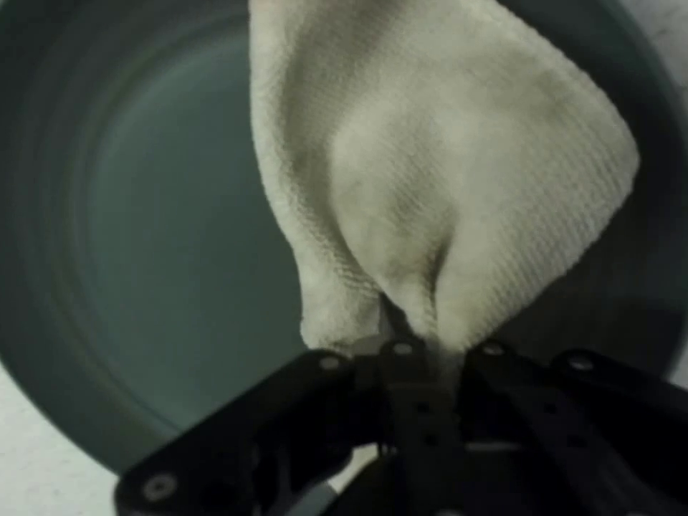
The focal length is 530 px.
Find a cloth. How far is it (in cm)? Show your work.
Position in the image: (416, 158)
Endpoints: (261, 177), (634, 177)
Size in pixels = 634 - 261 = 373 px
Real size: about 10.1 cm
Distance = focal length * real size / size in pixels = 530 * 10.1 / 373 = 14.4 cm
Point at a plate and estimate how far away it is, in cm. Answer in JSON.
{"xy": [179, 215], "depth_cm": 20.6}
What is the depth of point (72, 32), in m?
0.17
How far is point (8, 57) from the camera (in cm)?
17.8
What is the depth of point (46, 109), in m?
0.19
